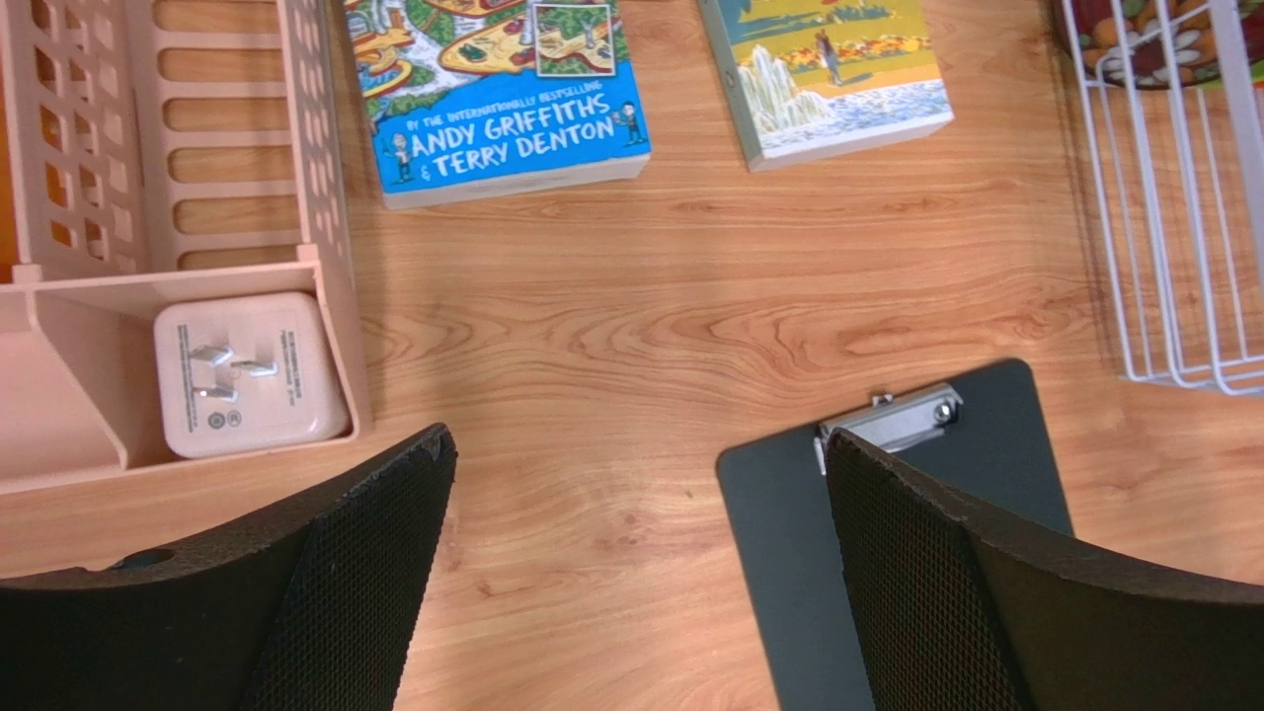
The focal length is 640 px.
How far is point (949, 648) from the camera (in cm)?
8.9
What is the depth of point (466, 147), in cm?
29.9
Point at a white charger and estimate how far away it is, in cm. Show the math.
Position in the image: (248, 378)
Edge pixels: (241, 298), (259, 448)
Size in the image = sqrt((259 - 241)**2 + (448 - 298)**2) = 151 px
Physical size ~ 5.6 cm
Depth = focal length * physical size / size in the image = 640 * 5.6 / 151 = 23.7 cm
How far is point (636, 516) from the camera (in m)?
0.33
